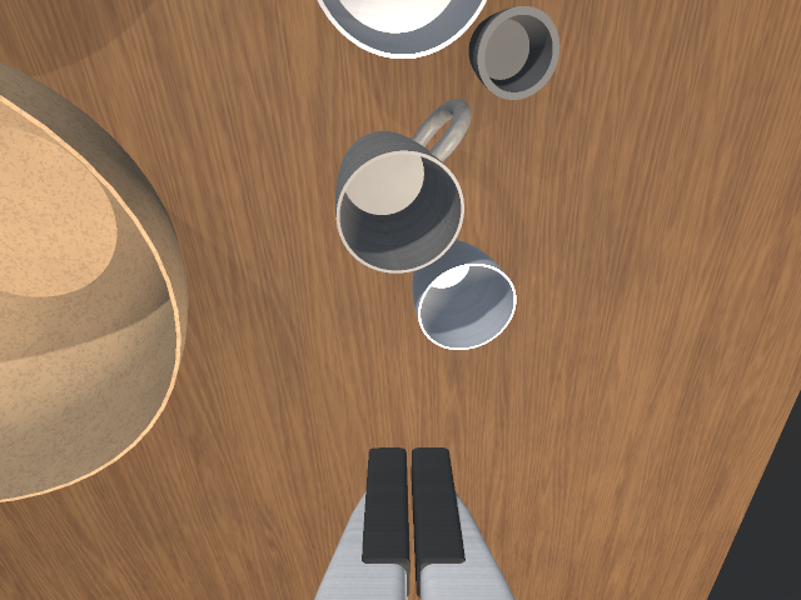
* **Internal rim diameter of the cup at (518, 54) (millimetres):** 40 mm
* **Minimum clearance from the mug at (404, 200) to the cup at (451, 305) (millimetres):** 15 mm
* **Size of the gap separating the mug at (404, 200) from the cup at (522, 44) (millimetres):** 15 mm
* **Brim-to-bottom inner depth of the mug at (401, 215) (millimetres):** 73 mm
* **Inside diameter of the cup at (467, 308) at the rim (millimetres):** 63 mm
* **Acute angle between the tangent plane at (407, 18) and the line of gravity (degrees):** 90 deg
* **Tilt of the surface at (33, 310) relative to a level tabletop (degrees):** 42 deg
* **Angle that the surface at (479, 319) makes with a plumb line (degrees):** 6 deg
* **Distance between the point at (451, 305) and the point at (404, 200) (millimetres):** 86 mm
